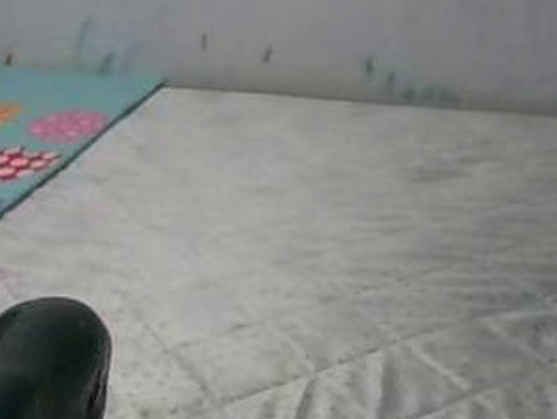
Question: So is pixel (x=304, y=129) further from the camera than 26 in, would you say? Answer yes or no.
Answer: yes

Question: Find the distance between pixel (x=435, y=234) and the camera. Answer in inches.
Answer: Around 36.6 in.

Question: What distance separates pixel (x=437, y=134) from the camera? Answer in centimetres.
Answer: I'd say 123.9 cm.

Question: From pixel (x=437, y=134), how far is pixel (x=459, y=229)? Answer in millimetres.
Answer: Close to 328 mm.

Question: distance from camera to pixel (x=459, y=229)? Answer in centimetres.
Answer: Depth: 94.4 cm.

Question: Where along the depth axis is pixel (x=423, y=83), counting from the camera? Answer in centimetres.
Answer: It's roughly 136.9 cm from the lens.

